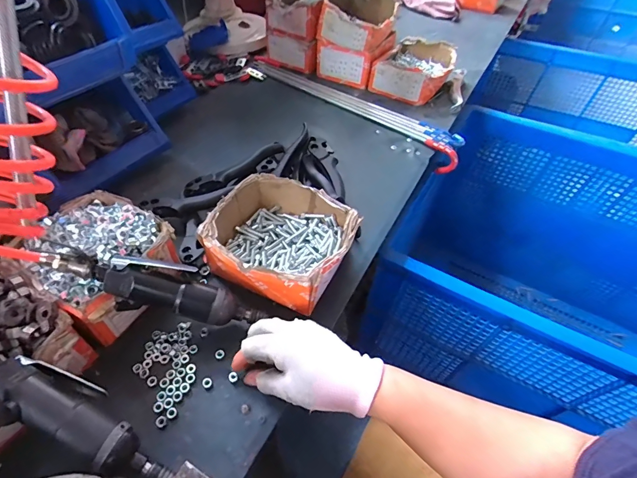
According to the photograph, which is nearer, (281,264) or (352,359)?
(352,359)

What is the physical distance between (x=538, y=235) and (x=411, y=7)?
32.09 inches

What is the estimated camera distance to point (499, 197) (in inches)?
42.91

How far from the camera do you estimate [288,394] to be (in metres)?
0.334

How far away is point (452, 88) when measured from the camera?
2.679ft

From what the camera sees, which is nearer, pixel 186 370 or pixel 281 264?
pixel 186 370

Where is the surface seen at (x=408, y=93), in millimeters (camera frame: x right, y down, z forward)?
(184, -308, 780)

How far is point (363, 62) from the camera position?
783mm

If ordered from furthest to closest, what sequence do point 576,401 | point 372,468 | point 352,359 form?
point 576,401 > point 372,468 > point 352,359

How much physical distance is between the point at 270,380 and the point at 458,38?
1.106 m

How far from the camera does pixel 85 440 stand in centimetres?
27.7

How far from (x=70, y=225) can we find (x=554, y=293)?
4.284 ft

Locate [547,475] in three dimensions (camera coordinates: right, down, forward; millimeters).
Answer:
(187, 196, 320)

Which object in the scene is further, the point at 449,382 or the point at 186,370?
the point at 449,382

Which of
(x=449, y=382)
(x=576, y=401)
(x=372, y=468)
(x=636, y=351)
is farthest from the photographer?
(x=636, y=351)

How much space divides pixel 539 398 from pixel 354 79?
28.94 inches

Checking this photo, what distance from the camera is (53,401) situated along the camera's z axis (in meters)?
0.285

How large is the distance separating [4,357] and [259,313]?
248 mm

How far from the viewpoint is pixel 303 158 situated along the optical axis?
23.01 inches

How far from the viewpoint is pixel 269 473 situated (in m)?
0.501

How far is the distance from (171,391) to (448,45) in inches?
34.22

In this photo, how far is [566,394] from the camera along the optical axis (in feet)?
2.180

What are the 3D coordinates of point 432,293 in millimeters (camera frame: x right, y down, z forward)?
(190, 93, 639)
